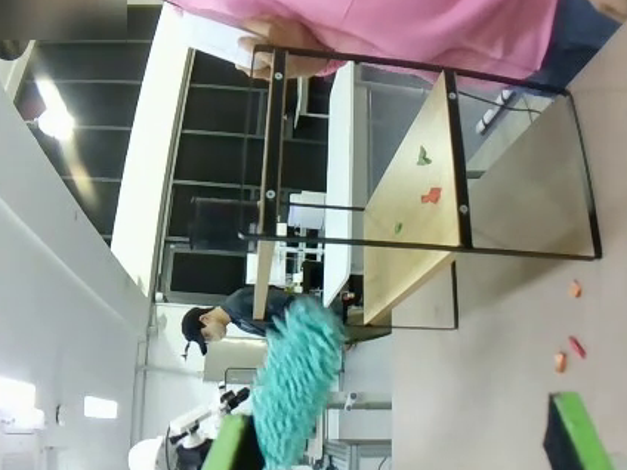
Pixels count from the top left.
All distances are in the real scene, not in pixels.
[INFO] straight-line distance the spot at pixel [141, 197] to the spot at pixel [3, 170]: 7 ft
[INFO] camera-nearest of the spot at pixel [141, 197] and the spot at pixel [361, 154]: The spot at pixel [361, 154]
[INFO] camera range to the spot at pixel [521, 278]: 2 ft
